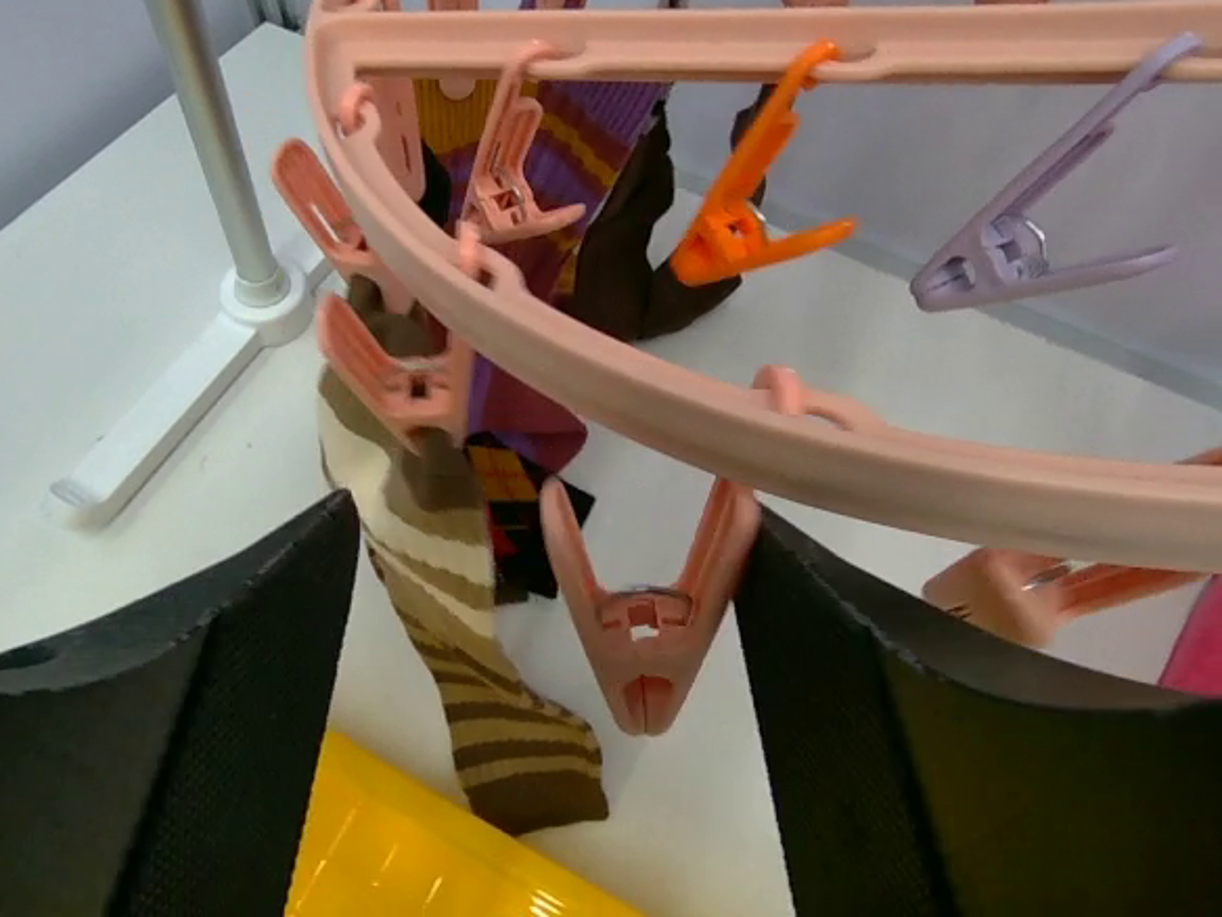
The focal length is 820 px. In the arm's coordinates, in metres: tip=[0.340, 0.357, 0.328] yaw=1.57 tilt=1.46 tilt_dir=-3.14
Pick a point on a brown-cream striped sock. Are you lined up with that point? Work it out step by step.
Brown-cream striped sock: pixel (526, 754)
Spot straight below the gripper: (555, 782)
Error right in the image ≈ -0.014 m
Error up in the image ≈ 0.010 m
Image right, in the arm's axes = (cos(yaw), sin(yaw)) = (cos(1.57), sin(1.57)) = (0.001, 1.000)
Image up, in the arm's axes = (-sin(yaw), cos(yaw)) = (-1.000, 0.001)
Move = error right × image right + error up × image up = -0.014 × (0.001, 1.000) + 0.010 × (-1.000, 0.001) = (-0.010, -0.014) m
Target = tip + move = (0.340, 0.357) + (-0.010, -0.014) = (0.330, 0.343) m
Length of the move = √((-0.010)² + (-0.014)²) = 0.017 m
Lined up (within 0.02 m)? 0.017 < 0.02, so yes
